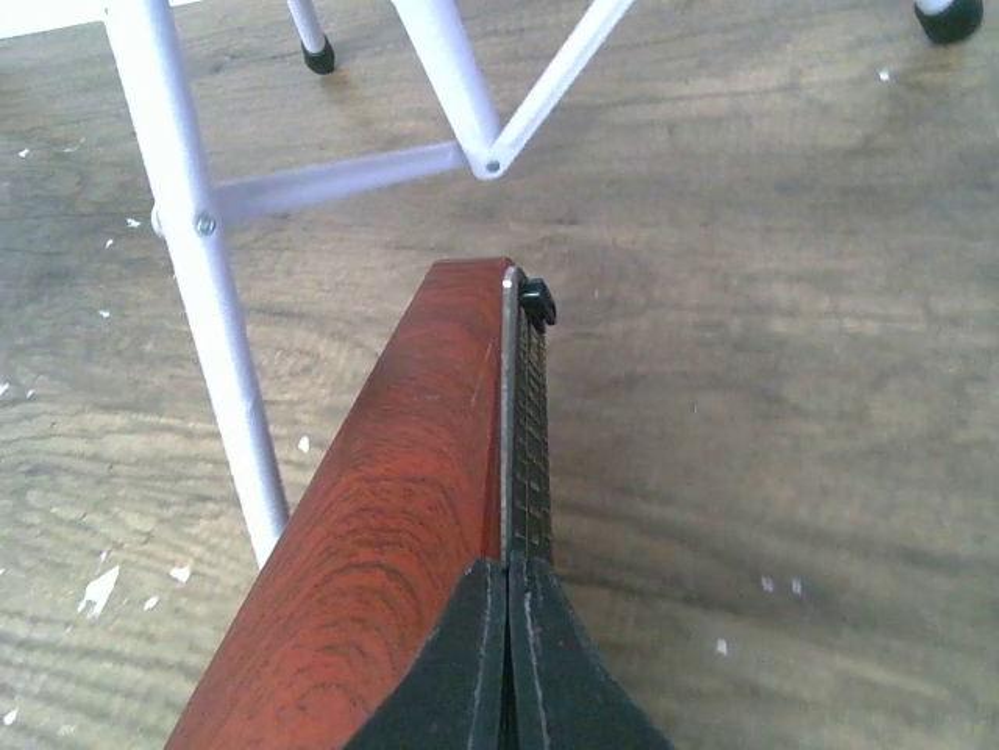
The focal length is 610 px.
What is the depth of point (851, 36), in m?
0.28
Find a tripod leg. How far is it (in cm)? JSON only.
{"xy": [317, 50], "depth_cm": 37.5}
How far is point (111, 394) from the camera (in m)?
0.33
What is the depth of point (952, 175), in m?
0.23
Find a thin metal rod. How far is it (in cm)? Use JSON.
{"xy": [203, 249], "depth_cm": 15.0}
